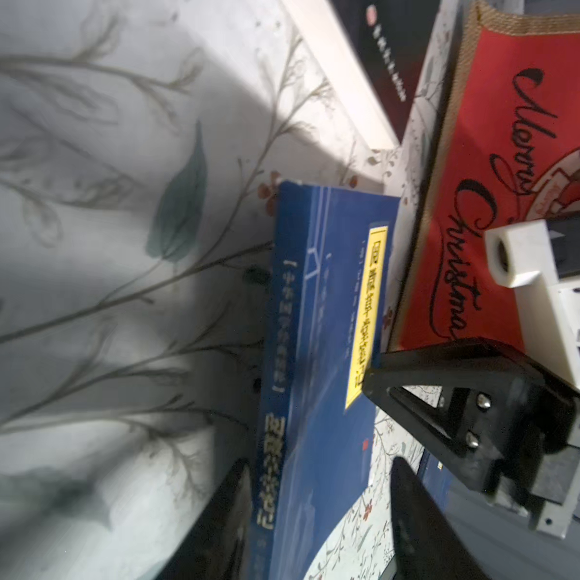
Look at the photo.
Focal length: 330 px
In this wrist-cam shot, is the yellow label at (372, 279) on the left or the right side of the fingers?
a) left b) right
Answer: b
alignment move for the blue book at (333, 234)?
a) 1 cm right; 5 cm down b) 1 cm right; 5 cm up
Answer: b
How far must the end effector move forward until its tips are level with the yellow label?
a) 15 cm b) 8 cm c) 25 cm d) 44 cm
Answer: b
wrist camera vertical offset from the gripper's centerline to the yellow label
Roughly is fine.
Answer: 2 cm up
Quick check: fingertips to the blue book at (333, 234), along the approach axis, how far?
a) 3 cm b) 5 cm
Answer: b
